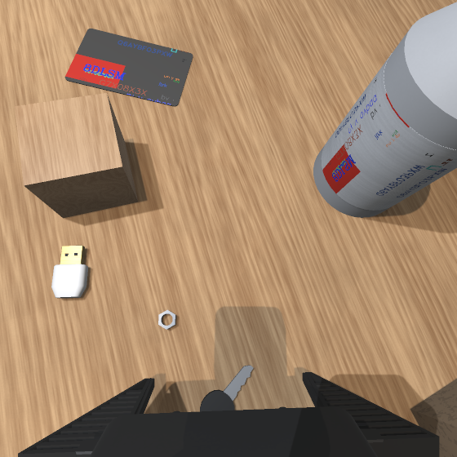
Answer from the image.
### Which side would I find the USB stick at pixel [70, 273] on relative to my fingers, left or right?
left

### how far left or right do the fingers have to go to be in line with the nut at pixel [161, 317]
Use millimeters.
left by 39

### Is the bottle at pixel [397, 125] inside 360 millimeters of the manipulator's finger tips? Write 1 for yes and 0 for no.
1

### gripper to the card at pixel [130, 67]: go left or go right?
left

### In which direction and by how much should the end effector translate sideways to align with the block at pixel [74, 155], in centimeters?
left by 8.0

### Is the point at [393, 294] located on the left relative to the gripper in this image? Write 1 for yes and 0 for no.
0

